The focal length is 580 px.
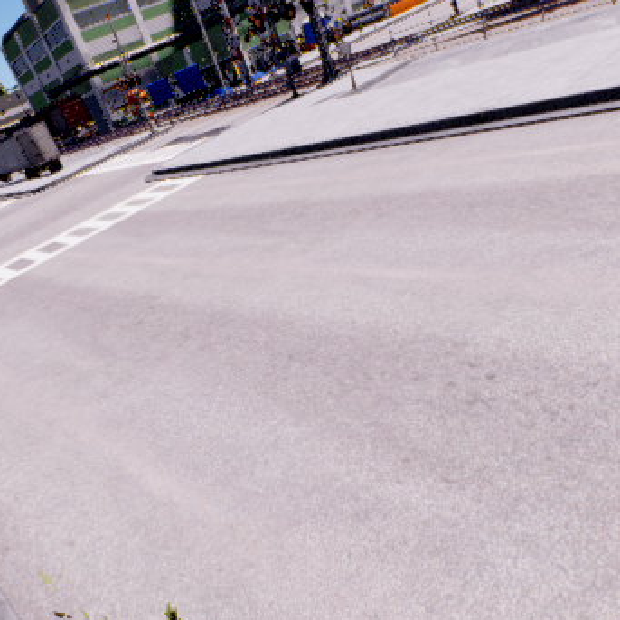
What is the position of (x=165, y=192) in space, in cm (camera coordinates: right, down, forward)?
(-466, -373, 1806)

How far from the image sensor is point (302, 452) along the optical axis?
15.5 feet

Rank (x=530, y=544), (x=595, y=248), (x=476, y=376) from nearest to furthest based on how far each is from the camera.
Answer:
1. (x=530, y=544)
2. (x=476, y=376)
3. (x=595, y=248)

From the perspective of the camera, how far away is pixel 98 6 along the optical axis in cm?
6287

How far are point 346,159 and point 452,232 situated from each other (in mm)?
6174

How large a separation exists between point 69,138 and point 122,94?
26.0 ft

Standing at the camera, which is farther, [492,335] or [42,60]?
[42,60]

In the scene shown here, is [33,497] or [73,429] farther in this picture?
[73,429]

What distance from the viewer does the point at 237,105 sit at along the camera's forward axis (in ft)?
112

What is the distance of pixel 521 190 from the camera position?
8193 mm

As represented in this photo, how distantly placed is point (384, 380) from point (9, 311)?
380 inches

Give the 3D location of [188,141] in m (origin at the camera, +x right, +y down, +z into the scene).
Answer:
(-6.17, -8.41, 28.63)

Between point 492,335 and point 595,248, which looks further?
point 595,248

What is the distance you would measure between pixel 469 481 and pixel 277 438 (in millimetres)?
1699

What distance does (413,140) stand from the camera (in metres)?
12.5

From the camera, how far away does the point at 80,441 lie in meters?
6.01

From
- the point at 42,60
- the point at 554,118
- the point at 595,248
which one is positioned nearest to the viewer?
the point at 595,248

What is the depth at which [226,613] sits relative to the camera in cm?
357

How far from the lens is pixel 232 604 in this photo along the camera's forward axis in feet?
11.9

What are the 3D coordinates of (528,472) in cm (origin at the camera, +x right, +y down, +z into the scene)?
(138, 105, 389)

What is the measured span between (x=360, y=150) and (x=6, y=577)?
37.3ft

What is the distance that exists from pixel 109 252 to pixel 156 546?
10.4 m

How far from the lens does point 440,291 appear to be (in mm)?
6410
